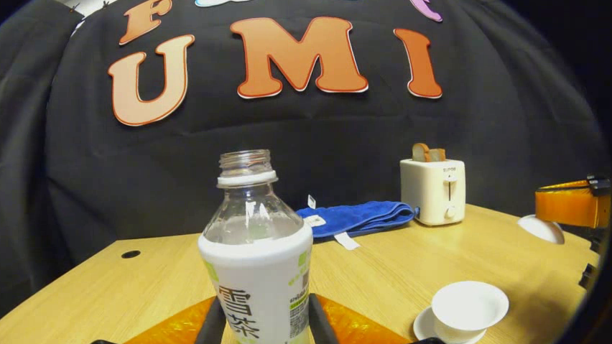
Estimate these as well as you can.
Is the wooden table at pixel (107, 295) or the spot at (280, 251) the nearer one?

The spot at (280, 251)

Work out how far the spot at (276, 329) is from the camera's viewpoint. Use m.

0.093 m

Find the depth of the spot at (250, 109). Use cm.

57.4 cm

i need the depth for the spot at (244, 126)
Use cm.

57.8 cm

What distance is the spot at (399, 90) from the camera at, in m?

0.639 m

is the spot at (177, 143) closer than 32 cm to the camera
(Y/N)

N

